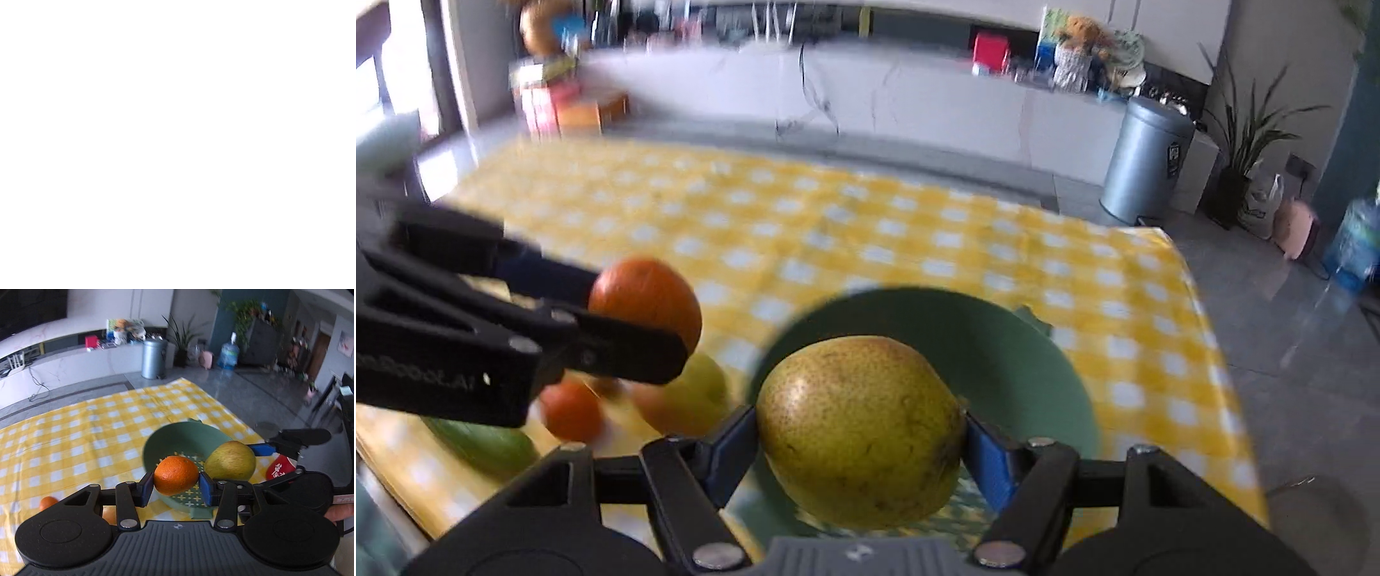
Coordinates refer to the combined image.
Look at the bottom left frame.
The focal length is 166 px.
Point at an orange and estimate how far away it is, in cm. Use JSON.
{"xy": [176, 475], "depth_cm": 13.4}
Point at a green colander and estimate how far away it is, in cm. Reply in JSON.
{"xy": [177, 437], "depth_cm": 36.4}
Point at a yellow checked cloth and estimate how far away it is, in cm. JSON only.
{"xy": [77, 430], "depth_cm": 39.4}
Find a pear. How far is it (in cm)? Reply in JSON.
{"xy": [230, 461], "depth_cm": 17.1}
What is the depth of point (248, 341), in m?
2.154
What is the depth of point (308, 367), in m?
3.514
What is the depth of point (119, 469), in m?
0.333
